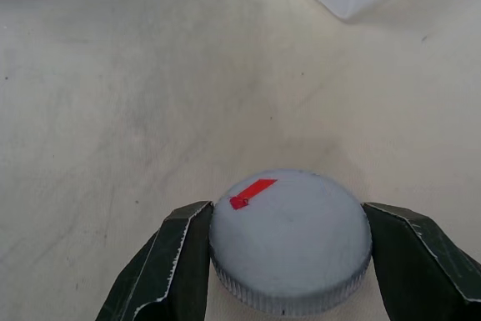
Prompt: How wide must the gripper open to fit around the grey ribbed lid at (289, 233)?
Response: 0.043 m

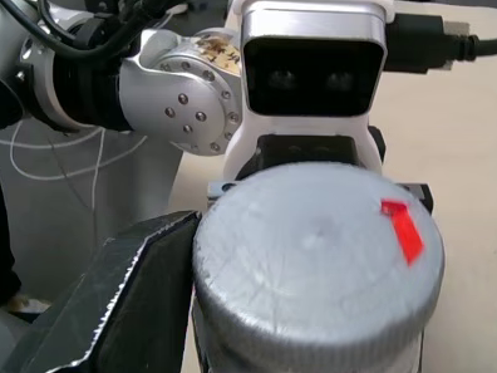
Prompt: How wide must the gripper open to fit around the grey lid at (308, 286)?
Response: 0.044 m

